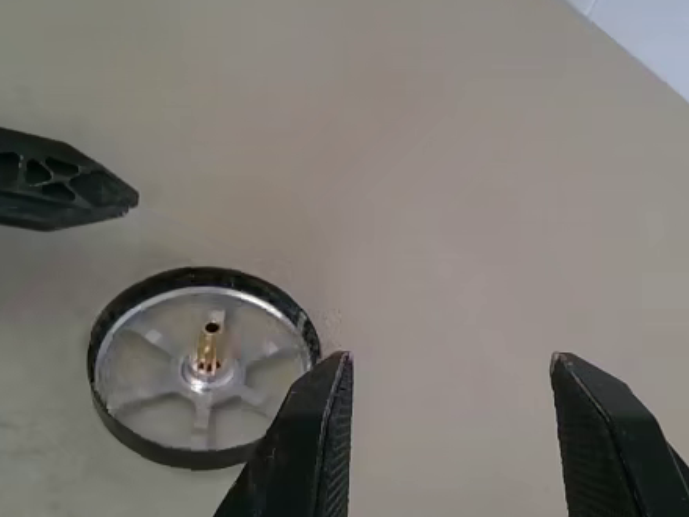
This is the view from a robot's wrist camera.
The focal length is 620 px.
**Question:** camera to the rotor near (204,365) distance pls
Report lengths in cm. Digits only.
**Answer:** 23.7

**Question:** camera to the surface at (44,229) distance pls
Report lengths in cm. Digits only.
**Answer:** 21.4

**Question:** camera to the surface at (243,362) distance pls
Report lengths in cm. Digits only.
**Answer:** 24.4

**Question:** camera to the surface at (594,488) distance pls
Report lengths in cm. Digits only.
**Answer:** 7.7

